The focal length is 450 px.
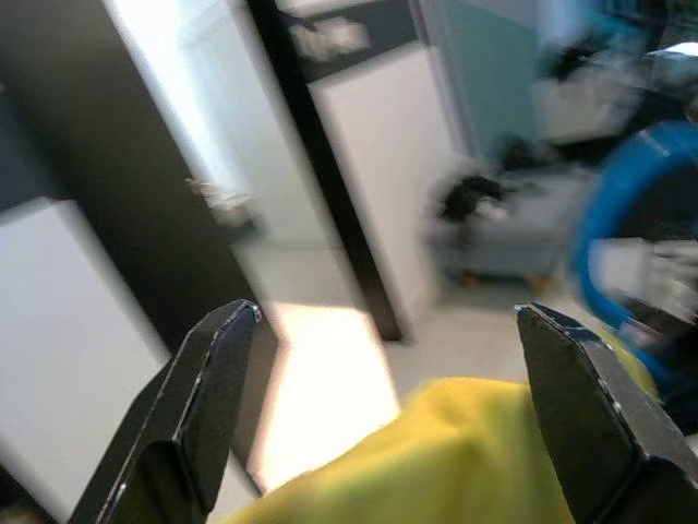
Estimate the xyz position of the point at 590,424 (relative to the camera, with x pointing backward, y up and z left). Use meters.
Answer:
(-0.076, -0.029, -0.041)

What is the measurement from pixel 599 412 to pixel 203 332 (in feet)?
0.24

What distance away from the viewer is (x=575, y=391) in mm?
82

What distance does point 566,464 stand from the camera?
0.08 metres

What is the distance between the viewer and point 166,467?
6.7 cm

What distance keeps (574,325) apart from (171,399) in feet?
0.26

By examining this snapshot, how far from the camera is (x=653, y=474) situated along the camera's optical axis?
0.06 metres

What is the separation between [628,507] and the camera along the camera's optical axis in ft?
0.23

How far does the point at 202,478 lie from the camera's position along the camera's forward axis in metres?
0.07

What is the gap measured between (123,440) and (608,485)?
7.7 centimetres

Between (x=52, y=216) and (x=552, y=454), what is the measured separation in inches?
40.24

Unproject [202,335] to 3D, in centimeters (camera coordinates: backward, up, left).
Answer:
(-8.6, -1.5, 3.0)

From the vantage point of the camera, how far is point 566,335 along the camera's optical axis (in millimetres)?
87

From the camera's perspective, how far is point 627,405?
0.07 meters

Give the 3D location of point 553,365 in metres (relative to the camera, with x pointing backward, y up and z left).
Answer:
(-0.091, -0.022, -0.041)

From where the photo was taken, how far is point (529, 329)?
10.4 centimetres

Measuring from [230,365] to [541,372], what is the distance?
66mm
